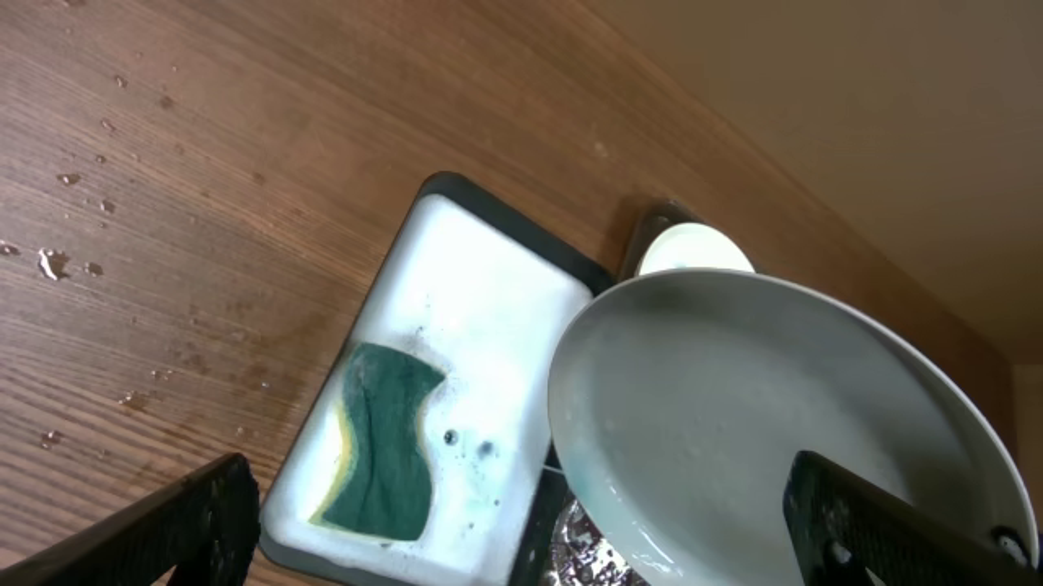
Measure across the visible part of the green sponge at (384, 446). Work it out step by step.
Actual size ~ 11.6 cm
Edges: (367, 534), (403, 353)
Size in pixels = sqrt((403 - 367)**2 + (534 - 353)**2) = 185 px
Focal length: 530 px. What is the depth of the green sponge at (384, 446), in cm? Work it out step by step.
Depth = focal length * actual size / size in pixels = 530 * 11.6 / 185 = 33.2 cm
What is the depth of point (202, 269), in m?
0.326
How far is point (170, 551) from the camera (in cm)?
7.3
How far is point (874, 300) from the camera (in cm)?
70.2
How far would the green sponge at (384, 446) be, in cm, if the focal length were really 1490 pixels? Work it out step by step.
Depth = focal length * actual size / size in pixels = 1490 * 11.6 / 185 = 93.4 cm
